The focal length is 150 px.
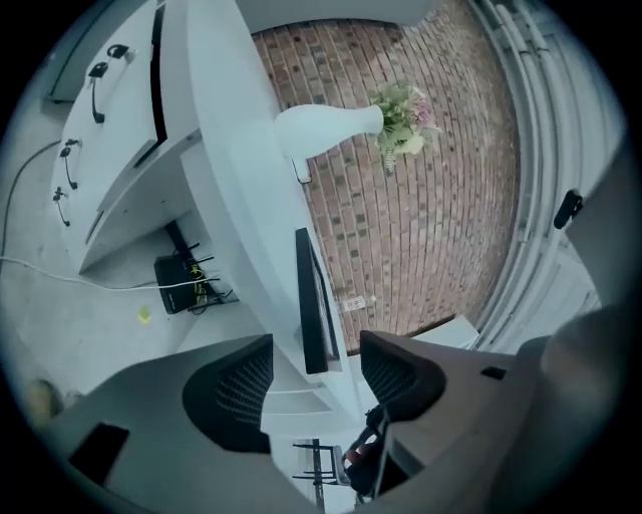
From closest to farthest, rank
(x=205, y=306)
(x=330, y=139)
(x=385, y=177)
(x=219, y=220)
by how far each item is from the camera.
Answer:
(x=219, y=220) → (x=330, y=139) → (x=385, y=177) → (x=205, y=306)

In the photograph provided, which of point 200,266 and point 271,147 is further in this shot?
point 200,266

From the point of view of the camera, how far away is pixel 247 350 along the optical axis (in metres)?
0.066

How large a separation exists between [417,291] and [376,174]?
844 mm

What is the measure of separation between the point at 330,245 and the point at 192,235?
26.08 inches

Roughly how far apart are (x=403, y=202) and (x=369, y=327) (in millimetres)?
932

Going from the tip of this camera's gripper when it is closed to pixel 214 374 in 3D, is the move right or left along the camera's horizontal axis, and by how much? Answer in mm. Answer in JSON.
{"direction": "left", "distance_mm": 48}

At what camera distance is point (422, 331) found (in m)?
1.223

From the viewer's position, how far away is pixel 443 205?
694 millimetres

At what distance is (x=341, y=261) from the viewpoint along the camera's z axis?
800 mm

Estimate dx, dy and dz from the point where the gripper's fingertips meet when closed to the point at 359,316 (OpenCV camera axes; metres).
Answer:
(0.266, 0.394, 0.903)

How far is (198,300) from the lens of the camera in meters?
0.660

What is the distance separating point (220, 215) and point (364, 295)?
0.927 m

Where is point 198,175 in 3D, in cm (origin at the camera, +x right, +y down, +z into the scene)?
(-12.4, -8.0, 11.8)

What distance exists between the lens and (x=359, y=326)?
1.069 meters

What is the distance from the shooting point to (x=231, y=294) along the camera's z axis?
71.0 centimetres

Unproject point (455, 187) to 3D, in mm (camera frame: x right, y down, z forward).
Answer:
(764, -378, 648)

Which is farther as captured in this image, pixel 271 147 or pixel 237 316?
pixel 237 316

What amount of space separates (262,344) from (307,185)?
0.645 metres

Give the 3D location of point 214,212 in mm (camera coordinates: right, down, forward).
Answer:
(-111, -43, 135)

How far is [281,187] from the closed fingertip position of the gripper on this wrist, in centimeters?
17.0

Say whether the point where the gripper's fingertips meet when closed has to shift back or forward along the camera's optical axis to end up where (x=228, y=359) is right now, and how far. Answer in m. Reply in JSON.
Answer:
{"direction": "back", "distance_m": 0.058}

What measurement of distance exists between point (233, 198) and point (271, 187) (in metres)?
0.076

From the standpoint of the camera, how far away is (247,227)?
7.8 cm

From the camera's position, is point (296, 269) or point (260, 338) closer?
point (260, 338)

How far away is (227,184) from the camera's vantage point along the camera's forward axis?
67 mm

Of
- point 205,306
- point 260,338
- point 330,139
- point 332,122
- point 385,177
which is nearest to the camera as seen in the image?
point 260,338
